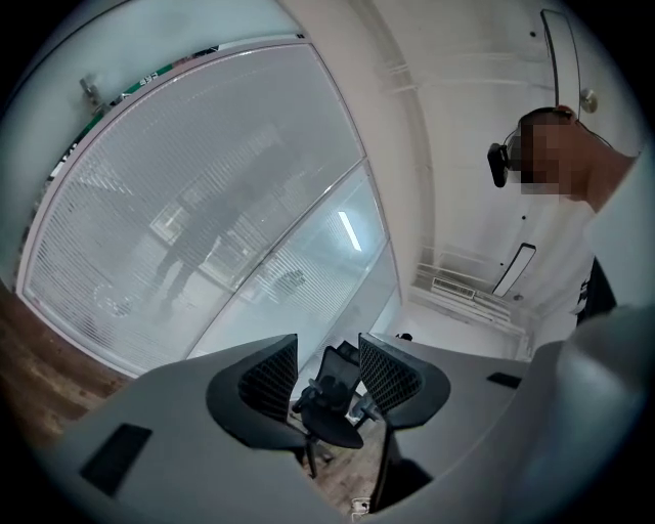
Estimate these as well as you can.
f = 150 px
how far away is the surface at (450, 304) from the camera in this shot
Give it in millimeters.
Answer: Depth: 2564 millimeters.
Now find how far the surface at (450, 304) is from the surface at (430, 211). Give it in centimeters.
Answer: The distance is about 193.7 centimeters.
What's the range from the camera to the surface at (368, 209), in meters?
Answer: 1.374 meters from the camera.
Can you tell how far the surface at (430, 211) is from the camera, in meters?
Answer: The depth is 2.097 meters.
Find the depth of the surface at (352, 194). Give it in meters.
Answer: I'd say 1.171 meters.
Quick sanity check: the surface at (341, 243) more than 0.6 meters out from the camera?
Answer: yes
